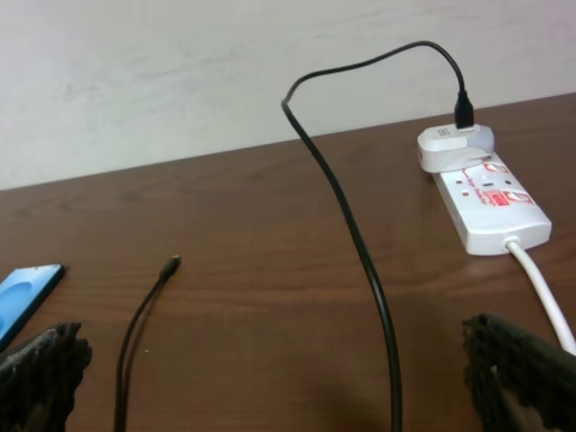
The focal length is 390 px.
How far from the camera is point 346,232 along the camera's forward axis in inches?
15.57

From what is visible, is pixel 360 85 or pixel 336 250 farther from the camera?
pixel 360 85

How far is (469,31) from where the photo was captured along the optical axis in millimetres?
521

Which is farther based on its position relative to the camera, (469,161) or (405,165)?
(405,165)

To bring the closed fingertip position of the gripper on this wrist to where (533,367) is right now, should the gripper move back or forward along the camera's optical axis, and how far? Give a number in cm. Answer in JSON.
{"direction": "back", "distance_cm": 1.9}

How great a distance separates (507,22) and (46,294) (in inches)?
25.45

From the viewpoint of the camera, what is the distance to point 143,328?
337mm

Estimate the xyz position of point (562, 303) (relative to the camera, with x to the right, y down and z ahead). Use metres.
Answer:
(0.190, 0.060, 0.280)

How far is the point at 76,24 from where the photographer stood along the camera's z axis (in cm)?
53.5

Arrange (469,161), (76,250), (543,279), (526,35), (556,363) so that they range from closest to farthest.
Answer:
(556,363), (543,279), (469,161), (76,250), (526,35)

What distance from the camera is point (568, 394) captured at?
69 mm

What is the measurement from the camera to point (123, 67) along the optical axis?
0.56 m

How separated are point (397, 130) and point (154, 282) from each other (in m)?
0.39

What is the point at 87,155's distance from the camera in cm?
64.6

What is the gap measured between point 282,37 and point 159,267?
1.151 ft

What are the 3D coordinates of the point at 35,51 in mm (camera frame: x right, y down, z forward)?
(-379, -248, 557)

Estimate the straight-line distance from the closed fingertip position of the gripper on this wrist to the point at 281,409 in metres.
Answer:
0.18

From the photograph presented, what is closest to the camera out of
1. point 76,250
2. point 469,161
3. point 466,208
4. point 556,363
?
point 556,363

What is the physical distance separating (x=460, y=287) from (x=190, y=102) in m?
0.46

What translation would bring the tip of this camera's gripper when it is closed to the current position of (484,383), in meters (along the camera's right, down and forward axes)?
(0.051, 0.005, -0.002)

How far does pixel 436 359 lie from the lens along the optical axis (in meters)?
0.26

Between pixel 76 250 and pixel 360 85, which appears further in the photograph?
pixel 360 85

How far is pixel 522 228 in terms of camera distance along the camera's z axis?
0.32 meters

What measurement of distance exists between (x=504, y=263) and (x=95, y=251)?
431 millimetres

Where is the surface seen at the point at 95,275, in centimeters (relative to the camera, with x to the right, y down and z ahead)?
(-21.4, 6.6, 41.9)

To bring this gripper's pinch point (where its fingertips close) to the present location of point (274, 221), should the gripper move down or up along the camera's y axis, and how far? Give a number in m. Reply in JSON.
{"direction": "up", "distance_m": 0.028}

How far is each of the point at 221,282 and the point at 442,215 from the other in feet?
0.73
